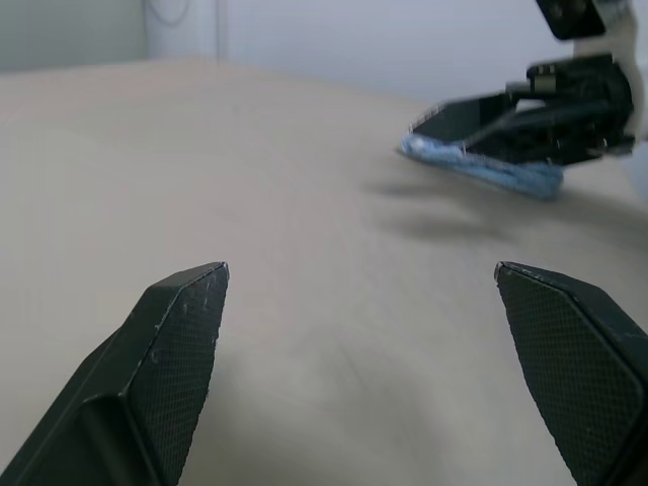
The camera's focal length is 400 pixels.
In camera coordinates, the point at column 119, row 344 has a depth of 63 millimetres.
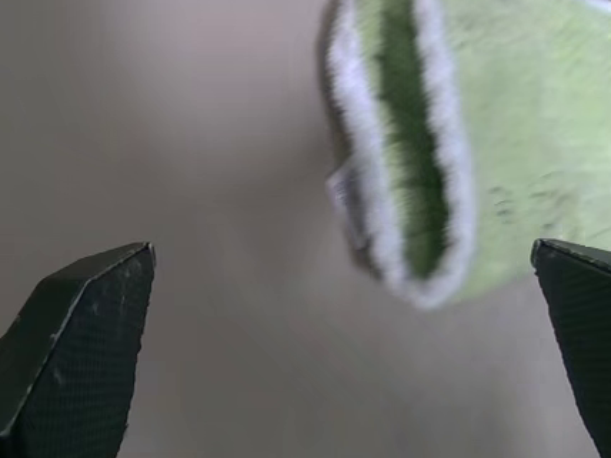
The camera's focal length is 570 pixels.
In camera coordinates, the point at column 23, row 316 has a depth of 68 millimetres.
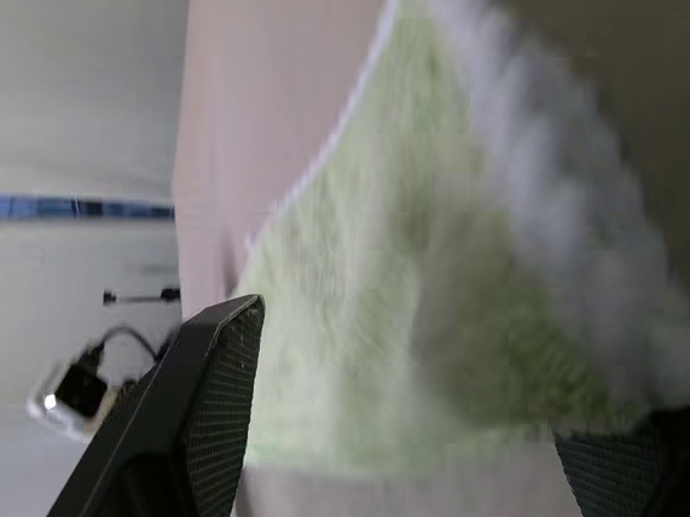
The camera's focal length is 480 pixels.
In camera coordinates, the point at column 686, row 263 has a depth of 74 millimetres.
